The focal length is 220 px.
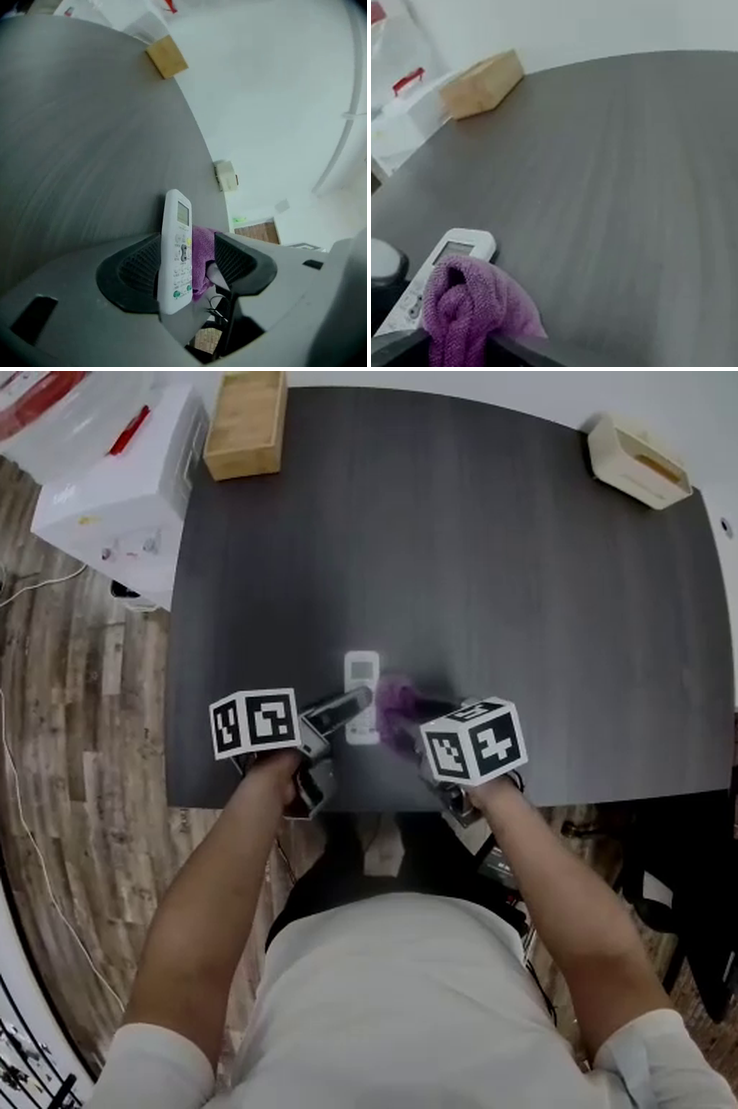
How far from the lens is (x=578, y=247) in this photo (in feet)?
0.53

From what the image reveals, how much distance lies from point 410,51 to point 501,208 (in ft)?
1.81

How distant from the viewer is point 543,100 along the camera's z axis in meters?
0.41

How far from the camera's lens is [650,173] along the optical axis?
0.21 meters

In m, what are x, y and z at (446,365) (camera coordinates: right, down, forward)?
(-0.040, 0.080, 0.067)

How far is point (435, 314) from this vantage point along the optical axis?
0.08m

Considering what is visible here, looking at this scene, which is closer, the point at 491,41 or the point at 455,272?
the point at 455,272

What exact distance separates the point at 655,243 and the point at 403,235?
9.68 inches

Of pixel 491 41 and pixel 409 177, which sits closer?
pixel 409 177

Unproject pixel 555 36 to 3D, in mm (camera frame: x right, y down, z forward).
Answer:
(28, -364, 539)

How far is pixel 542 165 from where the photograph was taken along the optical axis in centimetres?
25.0

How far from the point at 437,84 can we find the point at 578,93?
0.36 metres

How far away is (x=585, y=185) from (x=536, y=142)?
11.1 cm

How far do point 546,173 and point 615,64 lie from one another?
37.5cm

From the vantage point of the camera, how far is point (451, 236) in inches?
6.33

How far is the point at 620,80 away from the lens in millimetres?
401

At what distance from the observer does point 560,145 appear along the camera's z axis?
27.4 cm

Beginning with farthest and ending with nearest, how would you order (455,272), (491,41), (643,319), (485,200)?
1. (491,41)
2. (485,200)
3. (643,319)
4. (455,272)

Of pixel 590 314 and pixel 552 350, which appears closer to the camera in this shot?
pixel 552 350

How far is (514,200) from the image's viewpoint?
0.701ft

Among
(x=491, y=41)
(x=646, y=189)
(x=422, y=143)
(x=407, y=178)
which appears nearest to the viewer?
(x=646, y=189)

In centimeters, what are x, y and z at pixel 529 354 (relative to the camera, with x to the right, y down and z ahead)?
(-0.4, 6.3, 6.9)
